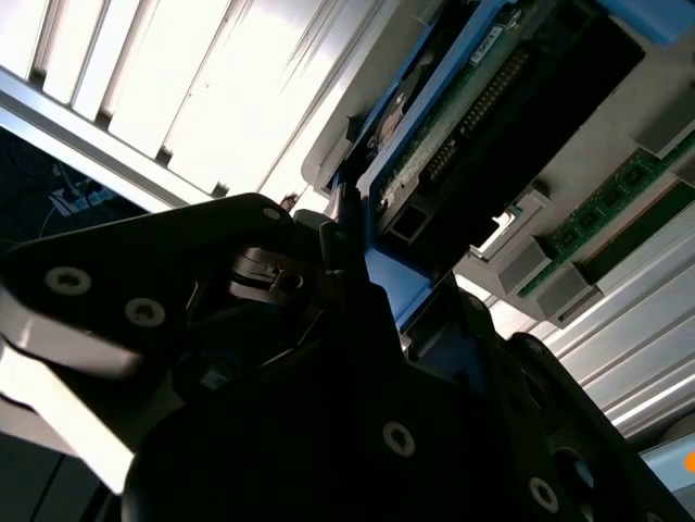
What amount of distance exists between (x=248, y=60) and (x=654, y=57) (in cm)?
21.1

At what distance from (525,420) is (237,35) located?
23.0 centimetres

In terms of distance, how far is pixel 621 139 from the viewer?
0.779ft

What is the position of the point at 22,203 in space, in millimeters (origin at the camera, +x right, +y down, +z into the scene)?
(-925, -157, 1212)

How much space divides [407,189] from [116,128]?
224mm

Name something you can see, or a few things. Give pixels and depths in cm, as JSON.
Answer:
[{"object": "disk", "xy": [467, 131], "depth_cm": 10.0}]

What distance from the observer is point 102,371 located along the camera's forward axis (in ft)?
0.21

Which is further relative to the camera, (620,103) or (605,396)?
(605,396)

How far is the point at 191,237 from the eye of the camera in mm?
90

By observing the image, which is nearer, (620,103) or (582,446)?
(582,446)

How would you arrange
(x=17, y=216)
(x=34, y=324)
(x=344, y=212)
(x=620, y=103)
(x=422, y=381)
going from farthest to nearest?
(x=17, y=216), (x=620, y=103), (x=344, y=212), (x=422, y=381), (x=34, y=324)

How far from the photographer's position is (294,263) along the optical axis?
0.10 metres

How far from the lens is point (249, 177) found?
273 mm

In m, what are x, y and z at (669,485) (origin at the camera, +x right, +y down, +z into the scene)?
(0.275, 0.193, 0.362)

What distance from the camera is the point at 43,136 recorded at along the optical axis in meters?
0.26

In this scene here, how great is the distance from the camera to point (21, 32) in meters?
0.23

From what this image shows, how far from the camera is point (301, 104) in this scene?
0.25 meters

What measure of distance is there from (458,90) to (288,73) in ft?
0.51
